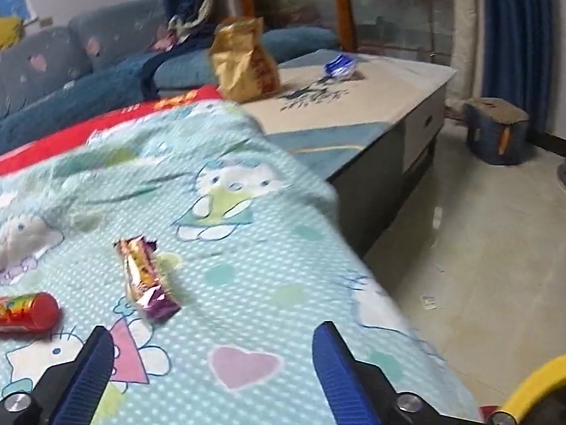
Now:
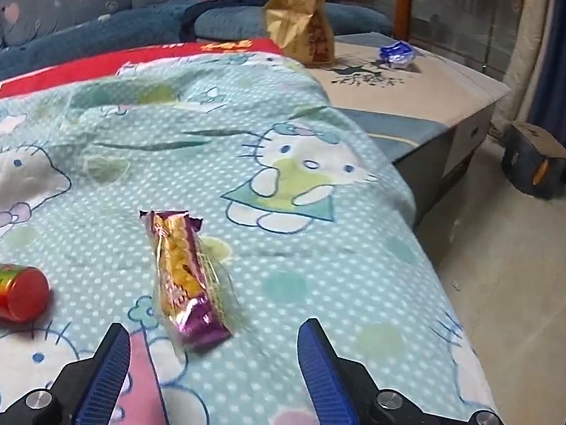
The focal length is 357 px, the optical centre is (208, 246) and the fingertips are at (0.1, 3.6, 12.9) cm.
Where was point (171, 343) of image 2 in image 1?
[142, 321]
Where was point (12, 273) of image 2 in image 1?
[32, 296]
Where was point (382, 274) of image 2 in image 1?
[289, 251]
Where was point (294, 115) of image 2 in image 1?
[225, 151]
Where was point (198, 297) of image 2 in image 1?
[154, 285]
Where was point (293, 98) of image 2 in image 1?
[223, 137]
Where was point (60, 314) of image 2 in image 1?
[68, 322]
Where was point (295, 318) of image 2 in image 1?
[227, 293]
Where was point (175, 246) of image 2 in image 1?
[136, 258]
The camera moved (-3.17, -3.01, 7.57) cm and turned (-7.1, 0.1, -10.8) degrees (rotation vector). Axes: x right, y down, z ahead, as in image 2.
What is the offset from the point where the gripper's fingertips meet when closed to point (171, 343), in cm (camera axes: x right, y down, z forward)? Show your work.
Same point in image 1: (142, 321)
Lens distortion: small
Corrected for the turn = (142, 321) rotated by (7.1, -0.1, 10.8) degrees = (134, 263)
Parallax in y = 263 - 343 = -80 px
Pixels from centre = 263 - 246 = 17 px
Depth = (focal length × move down - pixels from centre × move ahead) / parallax = (357 × (-3.01) - 17 × 7.57) / (-80) = (-1074.57 - 128.69) / (-80) = -1203.26 / (-80) = 15.0 cm
Right of the camera = (x - centre x) × depth / focal length = (171 - 208) × 15.0 / 357 = -1.6 cm
Down from the camera = (y - centre y) × depth / focal length = (343 - 246) × 15.0 / 357 = 4.1 cm
From the fingertips = (right, down, depth) - fingertips = (-1.6, 4.1, 15.0) - (0.1, 3.6, 12.9) = (-1.7, 0.5, 2.1) cm
Between the fingers? no
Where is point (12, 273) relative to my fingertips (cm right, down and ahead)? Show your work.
Same point in image 1: (32, 296)
Lens distortion: noticeable, but triangulation still works here
Corrected for the turn = (32, 296) rotated by (7.1, -0.1, 10.8) degrees = (30, 218)
Parallax in y = 218 - 273 = -55 px
Pixels from centre = 218 - 246 = -28 px
Depth = (focal length × move down - pixels from centre × move ahead) / parallax = (357 × (-3.01) - (-28) × 7.57) / (-55) = (-1074.57 - (-211.96)) / (-55) = -862.61 / (-55) = 15.7 cm
Right of the camera ≈ -9.7 cm
Down from the camera ≈ 1.3 cm
From the fingertips = (right, down, depth) - fingertips = (-9.7, 1.3, 15.7) - (0.1, 3.6, 12.9) = (-9.8, -2.3, 2.8) cm
Between the fingers? no
